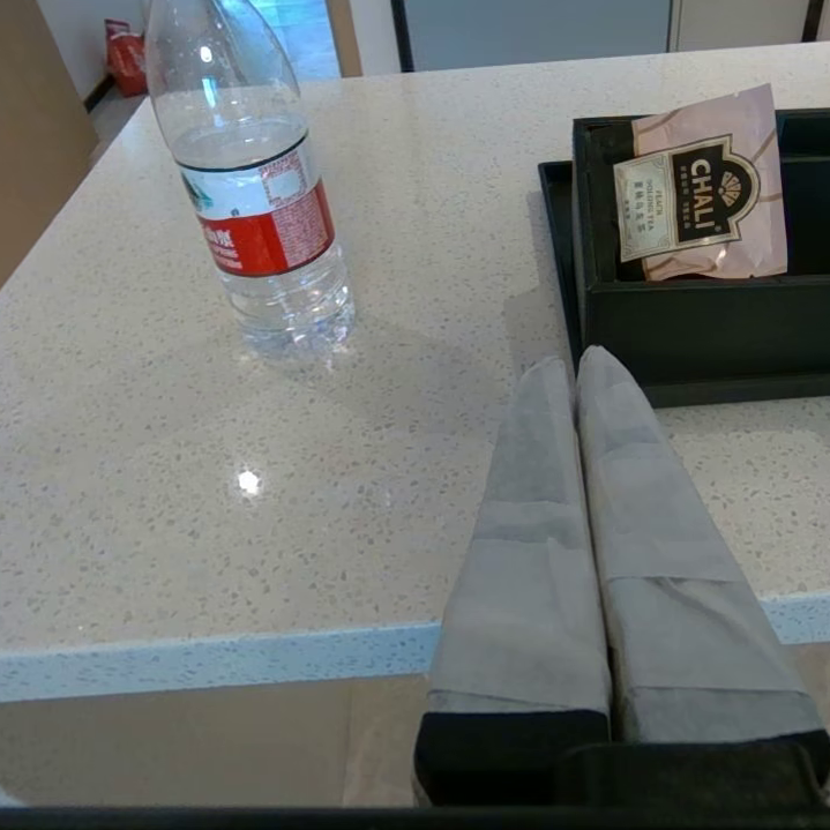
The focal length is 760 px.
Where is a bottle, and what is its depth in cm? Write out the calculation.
Location: (259, 195)
Opposite edges: (186, 193), (312, 154)
Size in the image = sqrt((312 - 186)^2 + (193 - 154)^2) = 132 px
True size: about 5.9 cm
Depth = focal length * true size / size in the image = 760 * 5.9 / 132 = 34.0 cm
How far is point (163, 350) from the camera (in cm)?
42.9
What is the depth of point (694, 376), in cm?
37.0
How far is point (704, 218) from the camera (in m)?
0.347
